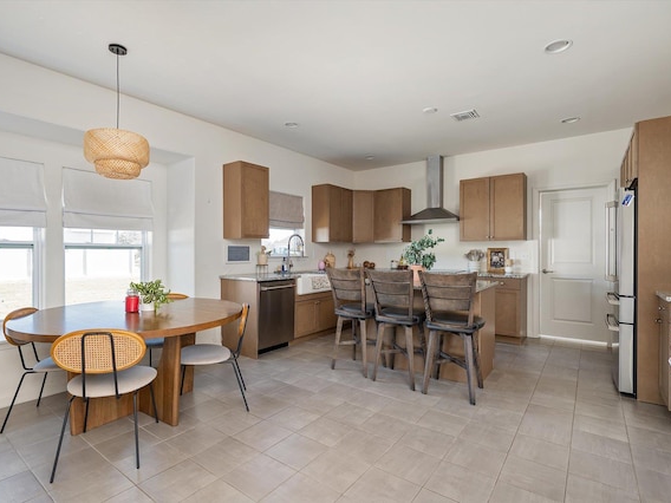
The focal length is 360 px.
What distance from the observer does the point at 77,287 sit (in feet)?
11.7

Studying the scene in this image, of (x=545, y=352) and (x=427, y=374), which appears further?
(x=545, y=352)

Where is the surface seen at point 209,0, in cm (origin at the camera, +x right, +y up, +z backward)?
(-78, 154, -218)

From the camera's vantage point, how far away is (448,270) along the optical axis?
5.76m

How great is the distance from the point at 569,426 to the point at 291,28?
11.2 feet

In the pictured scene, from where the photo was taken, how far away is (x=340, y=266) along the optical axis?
6531mm

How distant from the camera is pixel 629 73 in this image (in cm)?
315

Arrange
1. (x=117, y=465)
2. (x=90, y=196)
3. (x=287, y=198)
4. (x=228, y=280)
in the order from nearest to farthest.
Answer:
1. (x=117, y=465)
2. (x=90, y=196)
3. (x=228, y=280)
4. (x=287, y=198)

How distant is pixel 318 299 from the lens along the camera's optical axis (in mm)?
5046

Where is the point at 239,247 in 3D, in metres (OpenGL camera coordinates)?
(-1.28, 0.05, -4.70)

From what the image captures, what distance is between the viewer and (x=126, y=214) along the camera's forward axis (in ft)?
13.0

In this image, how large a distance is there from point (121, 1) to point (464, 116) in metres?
3.41

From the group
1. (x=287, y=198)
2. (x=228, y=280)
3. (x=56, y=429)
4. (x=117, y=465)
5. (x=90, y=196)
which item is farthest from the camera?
(x=287, y=198)

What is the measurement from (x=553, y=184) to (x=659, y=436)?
3533 millimetres

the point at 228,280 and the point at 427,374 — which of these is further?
the point at 228,280

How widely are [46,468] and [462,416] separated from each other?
273cm

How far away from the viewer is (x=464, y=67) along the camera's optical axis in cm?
303

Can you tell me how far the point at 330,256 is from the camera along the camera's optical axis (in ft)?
19.3

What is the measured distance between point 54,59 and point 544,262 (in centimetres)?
602

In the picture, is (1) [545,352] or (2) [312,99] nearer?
(2) [312,99]

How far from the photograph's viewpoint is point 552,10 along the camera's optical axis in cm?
231

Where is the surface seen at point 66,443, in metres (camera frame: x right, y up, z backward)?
(-1.77, -1.26, -2.30)

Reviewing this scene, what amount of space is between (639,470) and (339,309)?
2440mm
